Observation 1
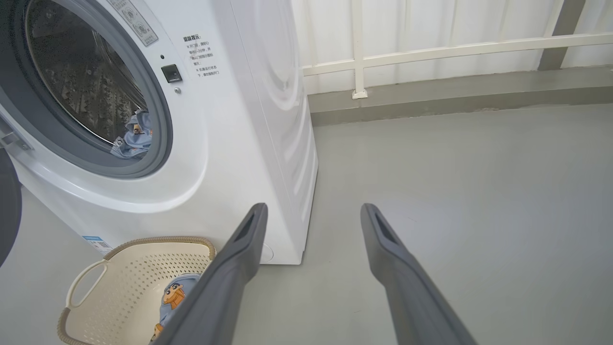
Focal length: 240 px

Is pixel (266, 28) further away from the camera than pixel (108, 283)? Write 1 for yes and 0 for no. 0
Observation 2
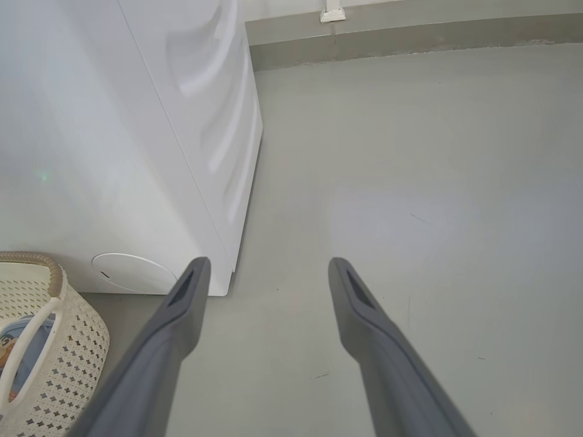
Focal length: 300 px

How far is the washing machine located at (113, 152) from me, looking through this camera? 8.0 in.
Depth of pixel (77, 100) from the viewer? 6.7 in.
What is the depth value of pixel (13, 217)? 10.5 in.
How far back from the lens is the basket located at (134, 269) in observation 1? 21.1 in.
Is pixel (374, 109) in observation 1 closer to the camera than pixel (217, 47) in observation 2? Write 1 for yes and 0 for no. 0
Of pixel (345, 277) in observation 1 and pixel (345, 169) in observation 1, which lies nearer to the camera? Pixel (345, 277) in observation 1.
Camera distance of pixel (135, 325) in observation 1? 19.8 in.
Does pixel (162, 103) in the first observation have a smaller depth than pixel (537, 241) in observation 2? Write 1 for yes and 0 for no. 1
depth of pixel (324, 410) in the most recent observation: 12.0 in.
